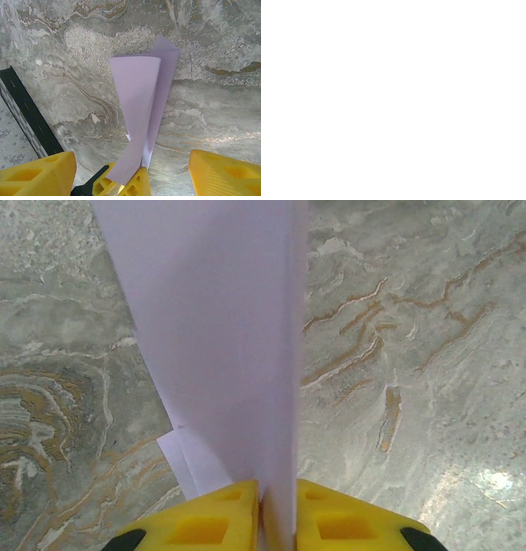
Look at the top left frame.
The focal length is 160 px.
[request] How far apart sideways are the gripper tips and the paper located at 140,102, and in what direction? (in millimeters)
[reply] 9 right
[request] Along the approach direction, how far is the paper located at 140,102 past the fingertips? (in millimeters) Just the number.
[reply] 79
